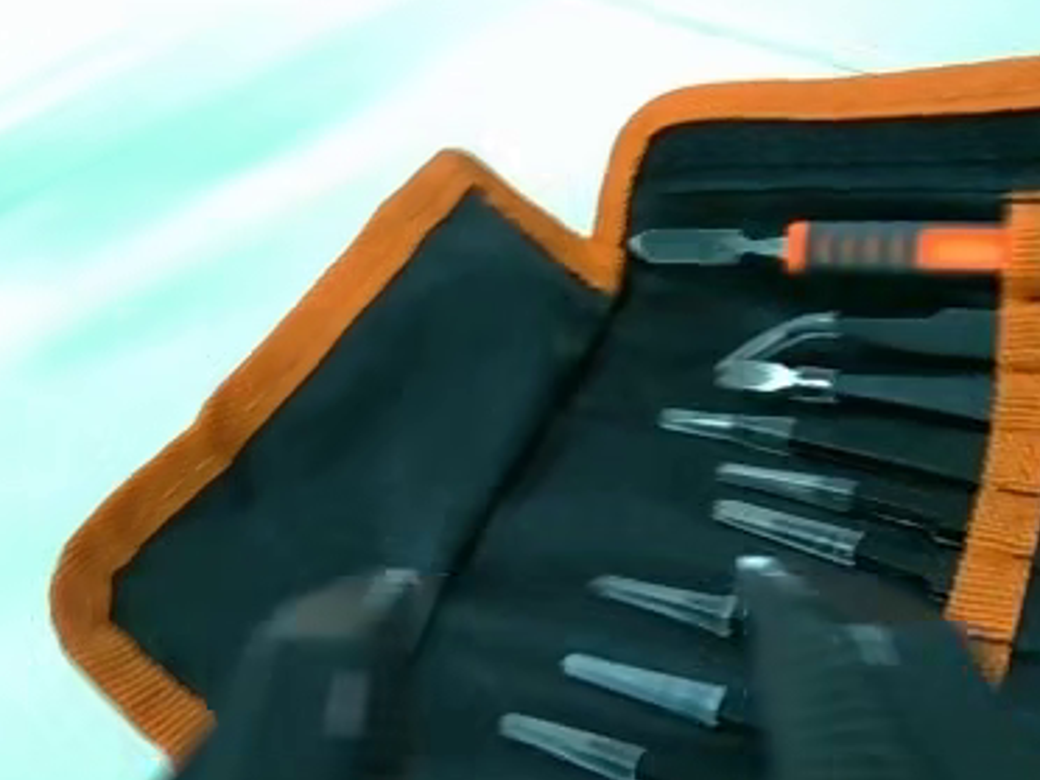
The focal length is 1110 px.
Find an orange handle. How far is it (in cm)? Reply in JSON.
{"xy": [862, 250], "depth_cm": 20.3}
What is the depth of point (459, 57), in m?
0.33
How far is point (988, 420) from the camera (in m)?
0.18
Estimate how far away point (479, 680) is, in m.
0.17
